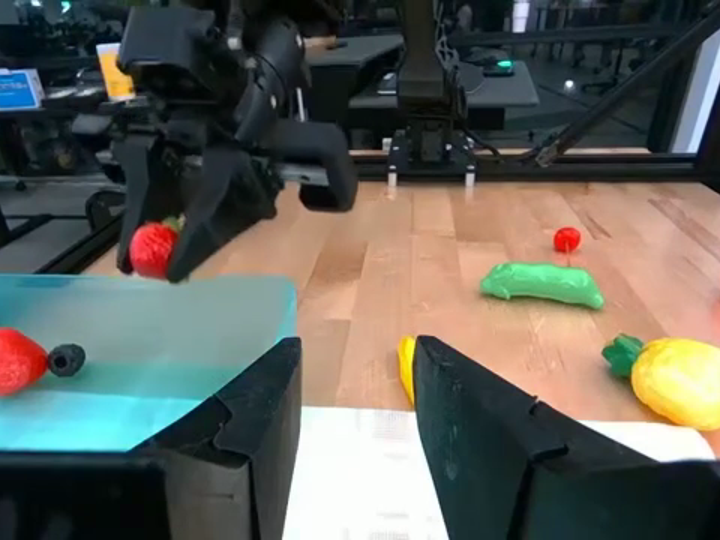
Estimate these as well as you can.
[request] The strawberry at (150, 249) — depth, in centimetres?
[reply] The depth is 25.5 cm.
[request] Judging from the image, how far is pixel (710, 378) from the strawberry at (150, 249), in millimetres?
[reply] About 313 mm.
